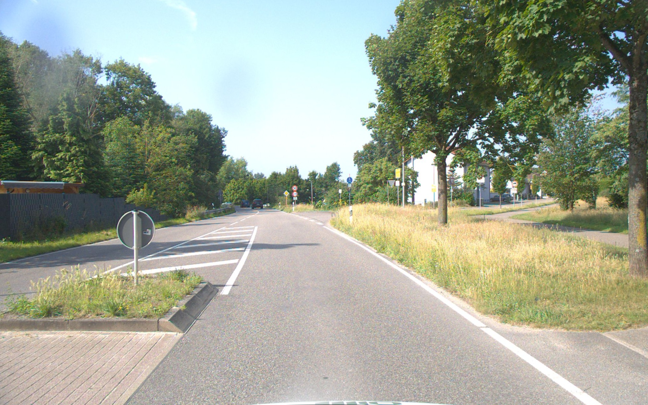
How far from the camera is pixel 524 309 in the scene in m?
6.75

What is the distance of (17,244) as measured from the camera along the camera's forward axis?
643 inches

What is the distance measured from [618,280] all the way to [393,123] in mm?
16851

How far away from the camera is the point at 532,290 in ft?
25.2

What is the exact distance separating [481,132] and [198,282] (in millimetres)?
14973

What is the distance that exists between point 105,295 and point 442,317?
4.13m

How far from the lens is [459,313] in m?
6.87

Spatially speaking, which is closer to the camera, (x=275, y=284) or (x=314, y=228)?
(x=275, y=284)

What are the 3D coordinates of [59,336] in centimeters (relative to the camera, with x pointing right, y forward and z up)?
(-279, 563, -135)

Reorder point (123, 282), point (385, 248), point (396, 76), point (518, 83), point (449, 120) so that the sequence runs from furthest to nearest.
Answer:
point (396, 76) → point (449, 120) → point (385, 248) → point (518, 83) → point (123, 282)

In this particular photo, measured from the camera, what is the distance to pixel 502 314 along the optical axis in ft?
22.3

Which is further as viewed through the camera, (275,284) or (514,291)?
(275,284)

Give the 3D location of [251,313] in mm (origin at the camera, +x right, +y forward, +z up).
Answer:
(-977, 6862, -1369)

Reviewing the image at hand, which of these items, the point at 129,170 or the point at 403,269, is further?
the point at 129,170

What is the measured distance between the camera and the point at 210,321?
6.38m

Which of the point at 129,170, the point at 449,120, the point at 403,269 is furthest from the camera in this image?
the point at 129,170

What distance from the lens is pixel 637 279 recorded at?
782 centimetres

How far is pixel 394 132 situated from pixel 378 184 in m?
38.2

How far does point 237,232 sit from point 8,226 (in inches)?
313

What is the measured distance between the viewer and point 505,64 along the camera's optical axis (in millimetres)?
8760

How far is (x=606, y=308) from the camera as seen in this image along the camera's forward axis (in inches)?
262

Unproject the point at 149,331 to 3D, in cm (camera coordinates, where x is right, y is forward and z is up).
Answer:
(-194, 586, -135)

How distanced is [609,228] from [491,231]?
22.2 ft
